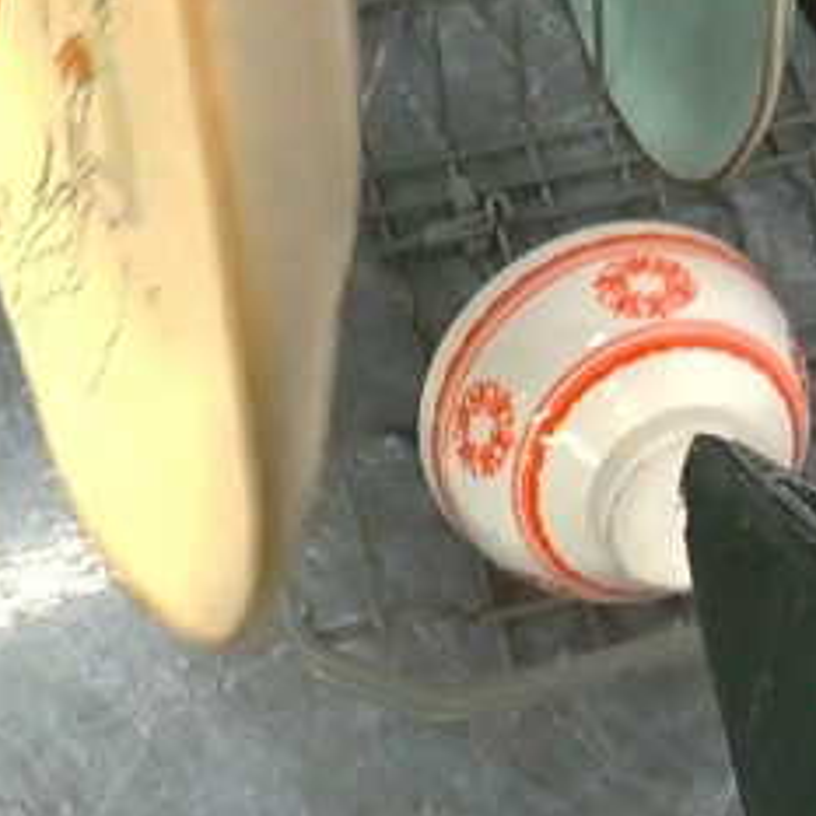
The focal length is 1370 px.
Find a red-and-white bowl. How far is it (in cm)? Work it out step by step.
Position in the image: (607, 397)
Endpoints: (481, 549), (750, 263)
Span in pixels = √((750 - 481)² + (549 - 263)²) = 393 px
Physical span ≈ 10.6 cm
Depth = focal length · physical span / span in pixels = 1370 · 10.6 / 393 = 37.0 cm
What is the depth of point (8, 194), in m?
0.254
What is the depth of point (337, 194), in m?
0.129
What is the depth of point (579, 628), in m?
0.420
